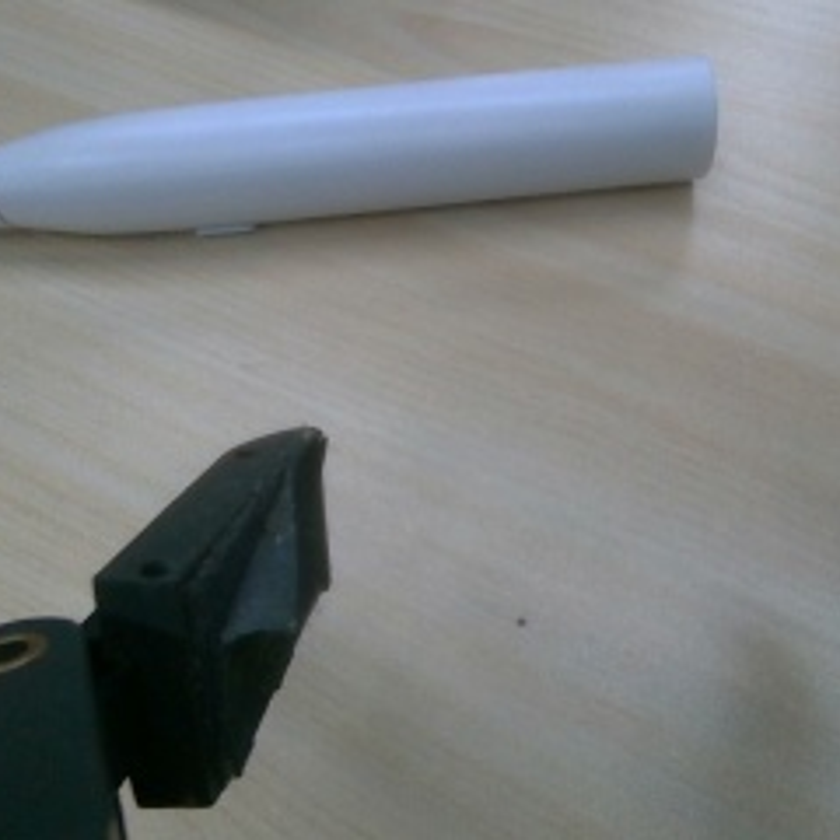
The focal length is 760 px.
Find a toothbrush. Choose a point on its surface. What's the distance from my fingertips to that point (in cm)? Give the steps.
Where the fingertips would meet: at (583, 478), depth ≈ 11.2 cm
Toothbrush: at (344, 148), depth ≈ 15.4 cm
Forward = object depth - fingertip depth = 15.4 - 11.2 = 4.2 cm
Right of the fingertips ≈ -4.5 cm
Down from the fingertips ≈ -6.4 cm
Straight-line distance = √(forward² + right² + down²) = √(4.2² + (-4.5)² + (-6.4)²) = 8.9 cm
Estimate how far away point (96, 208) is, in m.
0.157
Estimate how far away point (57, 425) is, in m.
0.146
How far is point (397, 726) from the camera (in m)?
0.119
